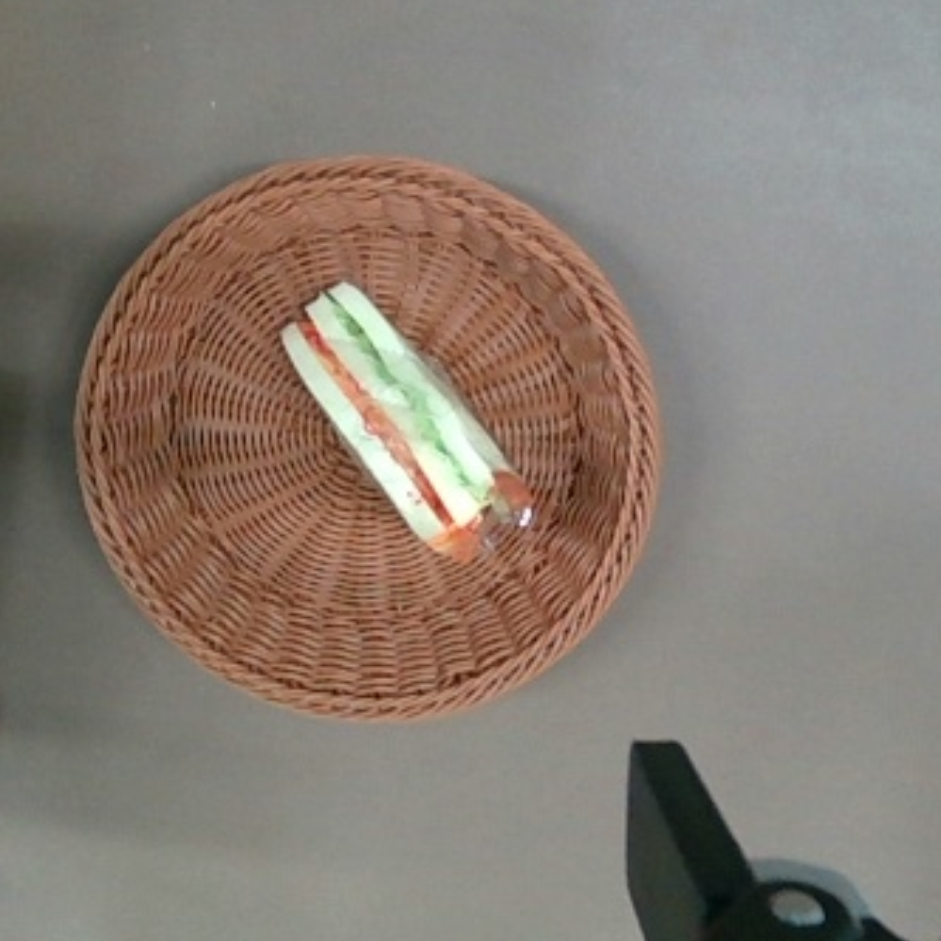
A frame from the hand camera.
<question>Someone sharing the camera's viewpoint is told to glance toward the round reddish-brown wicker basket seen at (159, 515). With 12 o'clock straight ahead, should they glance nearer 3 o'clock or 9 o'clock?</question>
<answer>9 o'clock</answer>
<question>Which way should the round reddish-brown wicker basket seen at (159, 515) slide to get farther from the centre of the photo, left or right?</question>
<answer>left</answer>
